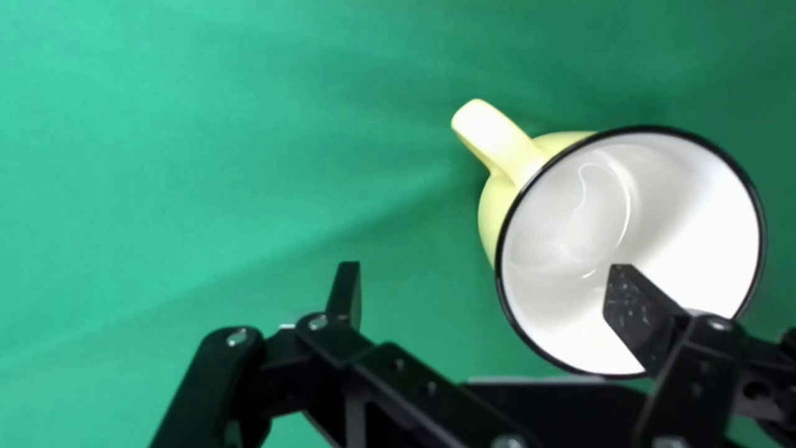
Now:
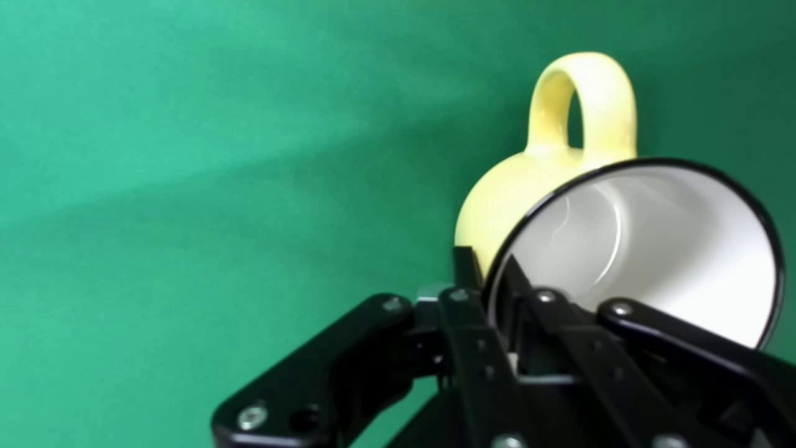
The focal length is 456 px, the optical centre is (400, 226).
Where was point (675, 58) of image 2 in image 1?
[710, 80]
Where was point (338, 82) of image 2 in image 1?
[400, 154]
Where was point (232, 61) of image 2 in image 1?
[308, 152]
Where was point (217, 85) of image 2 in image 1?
[299, 174]
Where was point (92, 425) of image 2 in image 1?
out of view
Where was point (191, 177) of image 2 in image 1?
[287, 252]
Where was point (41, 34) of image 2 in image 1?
[154, 157]
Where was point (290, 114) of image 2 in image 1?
[362, 188]
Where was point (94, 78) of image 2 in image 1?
[199, 184]
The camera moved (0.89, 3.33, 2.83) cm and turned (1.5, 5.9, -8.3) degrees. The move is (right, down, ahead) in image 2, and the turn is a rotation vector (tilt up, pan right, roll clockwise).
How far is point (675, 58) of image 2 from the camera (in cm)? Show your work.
Same point in image 1: (710, 80)
Lens distortion: small
Corrected for the turn = (710, 80) rotated by (-1.5, -5.9, 8.3) degrees = (659, 141)
Shift in y = 141 - 58 = 83 px
Pixels from centre = 141 - 226 = -85 px
Depth = (focal length · move down - pixels from centre · move ahead) / shift = (456 · 3.33 - (-85) · 2.83) / 83 = (1518.48 - (-240.55)) / 83 = 1759.03 / 83 = 21.2 cm
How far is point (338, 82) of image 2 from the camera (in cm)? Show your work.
Same point in image 1: (400, 154)
Lens distortion: small
Corrected for the turn = (400, 154) rotated by (-1.5, -5.9, 8.3) degrees = (363, 163)
Shift in y = 163 - 82 = 81 px
Pixels from centre = 163 - 226 = -63 px
Depth = (focal length · move down - pixels from centre · move ahead) / shift = (456 · 3.33 - (-63) · 2.83) / 81 = (1518.48 - (-178.29)) / 81 = 1696.77 / 81 = 20.9 cm
